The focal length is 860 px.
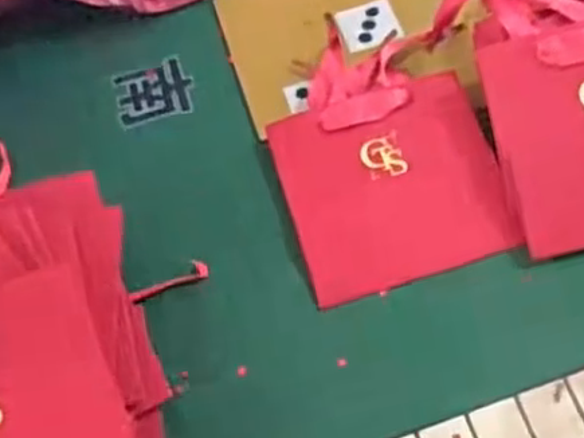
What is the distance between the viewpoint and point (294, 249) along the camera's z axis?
1.818ft

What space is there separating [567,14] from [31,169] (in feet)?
1.243

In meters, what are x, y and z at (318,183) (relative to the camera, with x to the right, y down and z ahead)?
(0.019, -0.023, 0.566)

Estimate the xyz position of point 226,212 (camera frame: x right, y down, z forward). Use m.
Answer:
(-0.042, -0.004, 0.581)

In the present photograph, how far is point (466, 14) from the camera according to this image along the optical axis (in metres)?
0.641

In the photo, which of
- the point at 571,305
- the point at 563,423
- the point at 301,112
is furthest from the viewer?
the point at 301,112

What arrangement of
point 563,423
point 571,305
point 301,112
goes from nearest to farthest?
1. point 563,423
2. point 571,305
3. point 301,112

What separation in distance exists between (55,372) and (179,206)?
16.2 centimetres

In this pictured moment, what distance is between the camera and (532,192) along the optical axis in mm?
525

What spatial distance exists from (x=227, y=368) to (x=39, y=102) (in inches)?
10.31

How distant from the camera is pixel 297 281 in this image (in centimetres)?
54.2

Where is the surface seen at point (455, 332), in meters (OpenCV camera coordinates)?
(0.102, 0.070, 0.524)

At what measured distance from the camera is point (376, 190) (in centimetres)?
56.2

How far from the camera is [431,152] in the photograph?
0.568 m

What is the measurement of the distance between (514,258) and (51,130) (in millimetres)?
339

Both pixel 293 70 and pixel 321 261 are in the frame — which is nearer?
pixel 321 261

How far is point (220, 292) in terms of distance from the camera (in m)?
0.546

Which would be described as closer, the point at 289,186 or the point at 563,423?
the point at 563,423

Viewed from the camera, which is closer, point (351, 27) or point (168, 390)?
point (168, 390)

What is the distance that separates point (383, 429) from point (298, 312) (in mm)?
88

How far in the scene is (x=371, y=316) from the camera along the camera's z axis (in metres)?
0.526

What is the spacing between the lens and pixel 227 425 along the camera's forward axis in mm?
506

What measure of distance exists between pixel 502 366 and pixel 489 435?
0.190 ft
